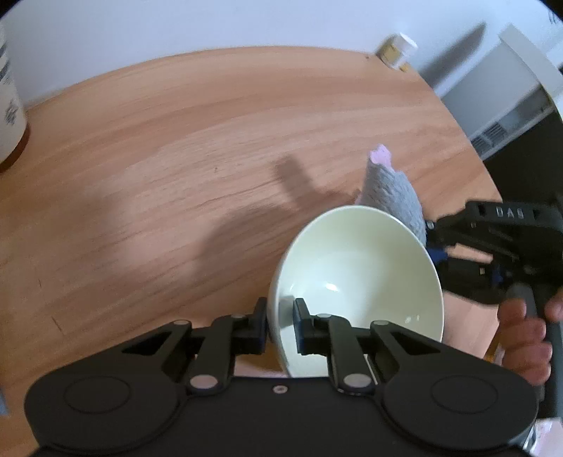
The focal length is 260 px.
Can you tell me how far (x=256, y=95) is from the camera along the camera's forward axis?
222 millimetres

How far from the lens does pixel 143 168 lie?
16.2 cm

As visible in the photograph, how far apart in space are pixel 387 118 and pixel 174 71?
0.837 ft

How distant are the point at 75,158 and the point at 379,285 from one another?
24.0 centimetres

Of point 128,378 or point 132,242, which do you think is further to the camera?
point 132,242

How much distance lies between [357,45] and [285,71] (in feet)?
0.608

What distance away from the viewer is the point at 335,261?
0.162 meters

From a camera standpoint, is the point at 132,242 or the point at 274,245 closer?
the point at 132,242

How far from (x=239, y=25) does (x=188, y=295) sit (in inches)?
10.90

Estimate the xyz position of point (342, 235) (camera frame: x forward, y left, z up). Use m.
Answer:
(0.155, -0.036, 0.003)

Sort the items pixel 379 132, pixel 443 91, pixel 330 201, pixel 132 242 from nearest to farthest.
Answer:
pixel 132 242
pixel 330 201
pixel 379 132
pixel 443 91

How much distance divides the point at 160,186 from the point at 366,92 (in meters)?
0.281

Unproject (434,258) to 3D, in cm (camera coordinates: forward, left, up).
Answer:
(15.5, -10.2, -1.3)

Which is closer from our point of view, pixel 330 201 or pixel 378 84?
pixel 330 201

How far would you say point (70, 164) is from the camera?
141 millimetres

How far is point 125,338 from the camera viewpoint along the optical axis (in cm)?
12.6

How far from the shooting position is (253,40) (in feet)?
0.798

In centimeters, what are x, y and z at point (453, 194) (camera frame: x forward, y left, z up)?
(29.0, -22.5, 6.0)

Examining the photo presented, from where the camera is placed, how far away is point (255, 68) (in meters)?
0.236

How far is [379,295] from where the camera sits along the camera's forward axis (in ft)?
0.530

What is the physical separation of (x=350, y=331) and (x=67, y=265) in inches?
6.57

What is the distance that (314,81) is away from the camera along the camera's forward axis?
0.261 metres

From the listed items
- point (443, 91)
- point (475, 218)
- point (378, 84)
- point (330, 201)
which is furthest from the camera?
point (443, 91)
